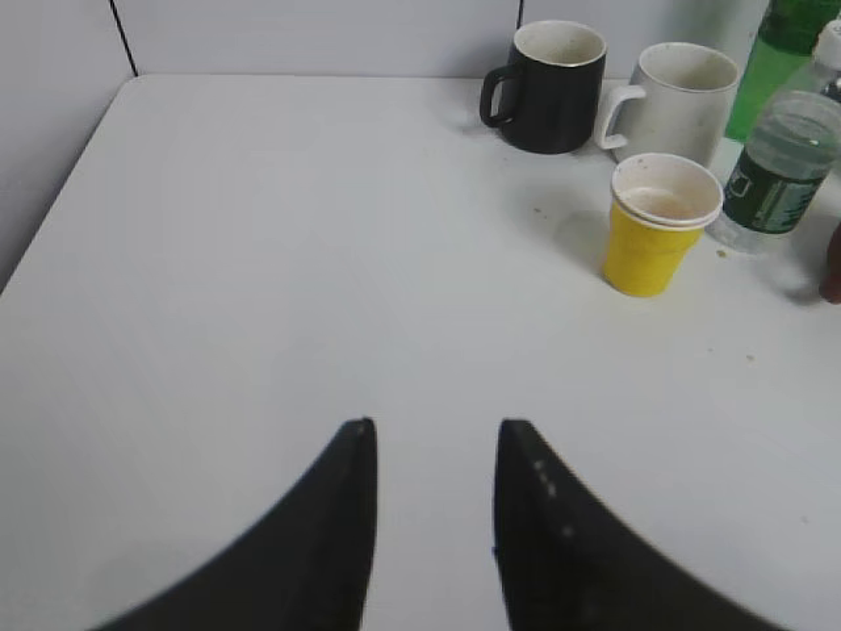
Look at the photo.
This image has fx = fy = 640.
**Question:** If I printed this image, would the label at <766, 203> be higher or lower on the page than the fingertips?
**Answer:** higher

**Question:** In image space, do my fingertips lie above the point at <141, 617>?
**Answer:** yes

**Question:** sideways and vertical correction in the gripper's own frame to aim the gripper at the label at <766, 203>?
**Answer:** 0.246 m to the right; 0.032 m down

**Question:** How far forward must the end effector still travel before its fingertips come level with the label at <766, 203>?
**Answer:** 0.367 m

